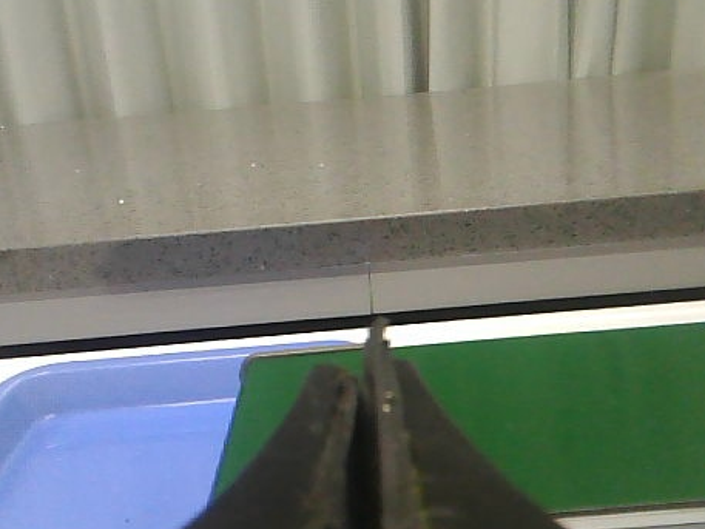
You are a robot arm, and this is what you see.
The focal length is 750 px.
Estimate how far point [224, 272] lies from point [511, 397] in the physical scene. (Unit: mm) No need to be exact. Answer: 299
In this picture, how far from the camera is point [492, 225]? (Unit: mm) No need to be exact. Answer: 599
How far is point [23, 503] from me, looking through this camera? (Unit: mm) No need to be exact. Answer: 449
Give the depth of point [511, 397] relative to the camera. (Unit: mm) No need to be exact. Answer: 385
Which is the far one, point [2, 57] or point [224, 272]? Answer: point [2, 57]
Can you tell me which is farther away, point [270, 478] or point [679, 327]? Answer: point [679, 327]
